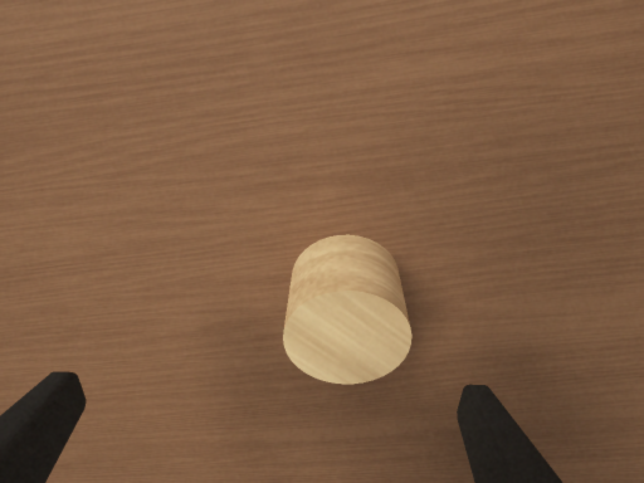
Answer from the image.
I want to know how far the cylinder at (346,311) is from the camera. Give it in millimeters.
115 mm.
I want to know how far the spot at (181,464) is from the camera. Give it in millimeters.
206 mm.
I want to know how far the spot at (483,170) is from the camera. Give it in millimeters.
122 mm.
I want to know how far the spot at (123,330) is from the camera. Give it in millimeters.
160 mm.
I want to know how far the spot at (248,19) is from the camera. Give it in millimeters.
103 mm.
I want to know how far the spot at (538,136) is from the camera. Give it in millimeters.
117 mm.
